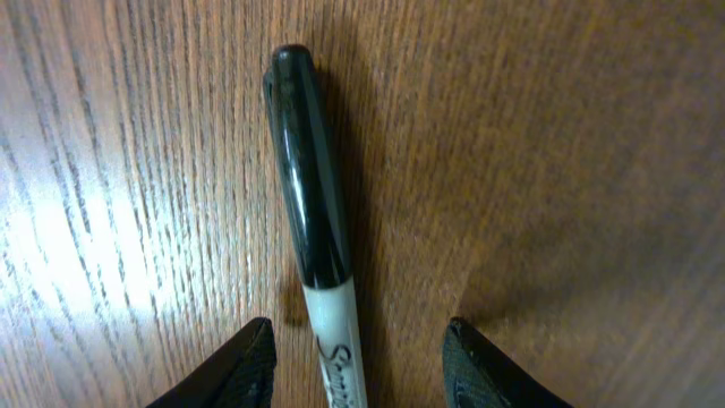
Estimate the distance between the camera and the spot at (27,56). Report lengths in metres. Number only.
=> 0.078
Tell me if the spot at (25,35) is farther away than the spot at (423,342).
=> no
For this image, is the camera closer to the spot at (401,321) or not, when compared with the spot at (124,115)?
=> no
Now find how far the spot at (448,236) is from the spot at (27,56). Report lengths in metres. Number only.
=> 0.103
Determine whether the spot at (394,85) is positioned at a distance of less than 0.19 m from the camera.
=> yes
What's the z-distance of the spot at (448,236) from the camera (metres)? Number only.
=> 0.094
